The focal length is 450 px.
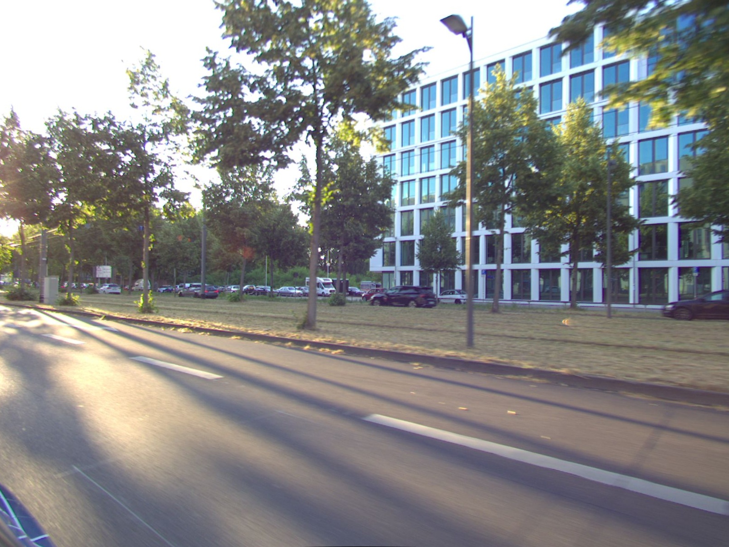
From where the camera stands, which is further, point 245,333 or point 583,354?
point 245,333

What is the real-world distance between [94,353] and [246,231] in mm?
21447

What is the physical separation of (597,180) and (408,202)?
28685 millimetres

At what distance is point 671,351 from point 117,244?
163ft

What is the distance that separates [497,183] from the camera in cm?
2000

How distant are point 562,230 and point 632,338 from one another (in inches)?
686

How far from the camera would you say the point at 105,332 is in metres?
13.5

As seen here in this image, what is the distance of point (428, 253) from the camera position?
36.4 m

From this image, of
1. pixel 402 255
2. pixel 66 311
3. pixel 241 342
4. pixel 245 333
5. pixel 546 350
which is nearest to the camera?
pixel 546 350

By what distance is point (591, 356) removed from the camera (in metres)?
7.81

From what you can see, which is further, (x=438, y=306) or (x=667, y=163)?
(x=667, y=163)

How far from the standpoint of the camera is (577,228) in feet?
93.6

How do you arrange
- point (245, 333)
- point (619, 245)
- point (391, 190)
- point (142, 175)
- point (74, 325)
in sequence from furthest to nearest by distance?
point (619, 245), point (391, 190), point (142, 175), point (74, 325), point (245, 333)

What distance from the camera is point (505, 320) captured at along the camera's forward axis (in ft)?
58.3

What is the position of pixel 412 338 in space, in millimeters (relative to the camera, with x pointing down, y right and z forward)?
(1502, 1153, 10878)

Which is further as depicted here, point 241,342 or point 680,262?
point 680,262

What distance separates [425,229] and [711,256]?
842 inches

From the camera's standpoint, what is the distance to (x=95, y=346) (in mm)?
10621

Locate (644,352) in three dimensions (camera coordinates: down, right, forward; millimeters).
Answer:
(1522, 5578, 9085)

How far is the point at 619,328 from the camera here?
1452 cm

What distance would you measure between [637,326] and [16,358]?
16.9 meters

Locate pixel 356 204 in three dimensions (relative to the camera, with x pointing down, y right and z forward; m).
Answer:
(-3.71, -0.46, 25.33)

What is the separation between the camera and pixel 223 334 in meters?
12.0
